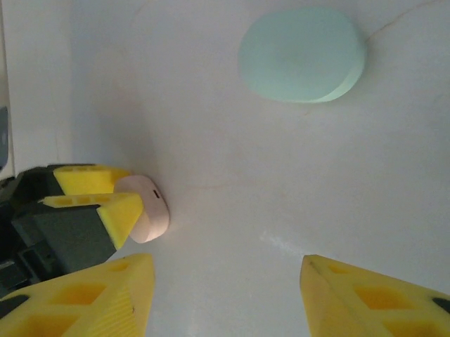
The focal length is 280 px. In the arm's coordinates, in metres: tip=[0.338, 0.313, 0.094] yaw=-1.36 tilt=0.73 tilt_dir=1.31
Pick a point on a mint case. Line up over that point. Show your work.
Mint case: pixel (302, 55)
Going straight down, the gripper lands at: (314, 212)
Error right in the image ≈ 0.000 m
Error up in the image ≈ 0.079 m
Image right, in the arm's axes = (cos(yaw), sin(yaw)) = (cos(-1.36), sin(-1.36)) = (0.209, -0.978)
Image up, in the arm's axes = (-sin(yaw), cos(yaw)) = (0.978, 0.209)
Move = error right × image right + error up × image up = 0.000 × (0.209, -0.978) + 0.079 × (0.978, 0.209) = (0.077, 0.017) m
New position = tip + move = (0.338, 0.313) + (0.077, 0.017) = (0.415, 0.330) m
Distance to move = √(0.077² + 0.017²) = 0.079 m
Lined up already (within 0.02 m)? 0.079 ≥ 0.02, so no
